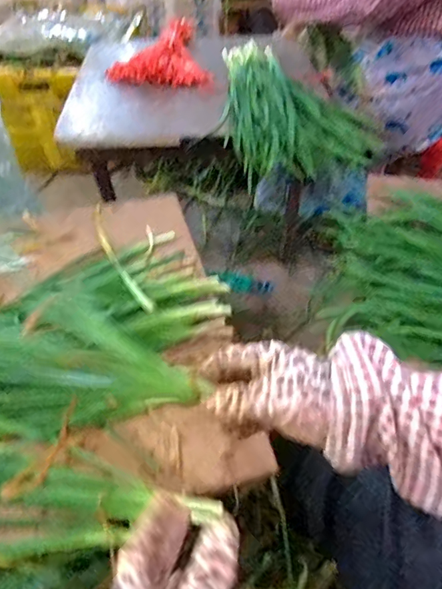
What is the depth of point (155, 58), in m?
1.181
